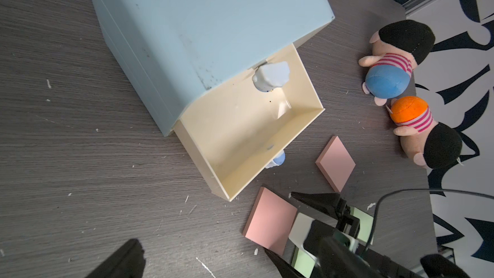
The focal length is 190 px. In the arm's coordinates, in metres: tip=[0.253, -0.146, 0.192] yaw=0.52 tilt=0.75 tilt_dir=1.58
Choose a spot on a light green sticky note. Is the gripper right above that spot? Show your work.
Light green sticky note: pixel (303, 262)
Going straight down, the gripper lands at: (173, 204)
Error right in the image ≈ 0.225 m
Error up in the image ≈ -0.104 m
Image right, in the arm's axes = (cos(yaw), sin(yaw)) = (cos(0.52), sin(0.52)) = (0.868, 0.497)
Image up, in the arm's axes = (-sin(yaw), cos(yaw)) = (-0.497, 0.868)
Move = error right * image right + error up * image up = 0.225 * (0.868, 0.497) + (-0.104) * (-0.497, 0.868) = (0.247, 0.022) m
New position = tip + move = (0.253, -0.146) + (0.247, 0.022) = (0.500, -0.124) m
Distance to move = sqrt(0.247^2 + 0.022^2) = 0.248 m
Lined up (within 0.02 m)? 0.248 >= 0.02, so no
